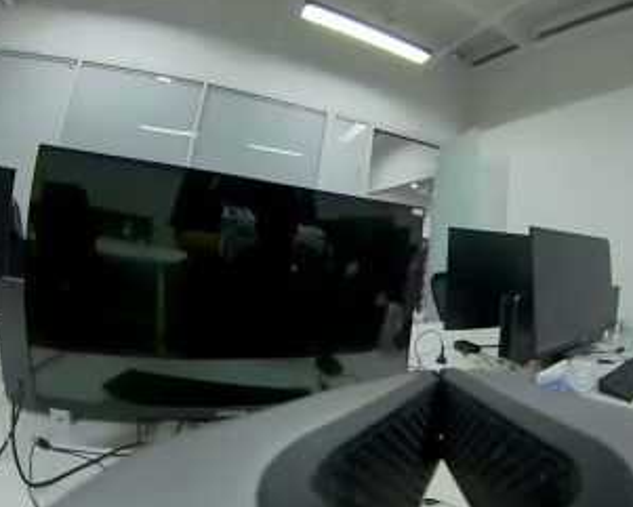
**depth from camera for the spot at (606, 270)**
Around 0.85 m.

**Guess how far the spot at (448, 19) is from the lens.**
Around 2.56 m.

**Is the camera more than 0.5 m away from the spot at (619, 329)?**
Yes.

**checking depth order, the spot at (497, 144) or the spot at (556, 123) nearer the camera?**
The spot at (556, 123).

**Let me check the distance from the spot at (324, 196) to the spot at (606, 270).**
Around 1.11 m.

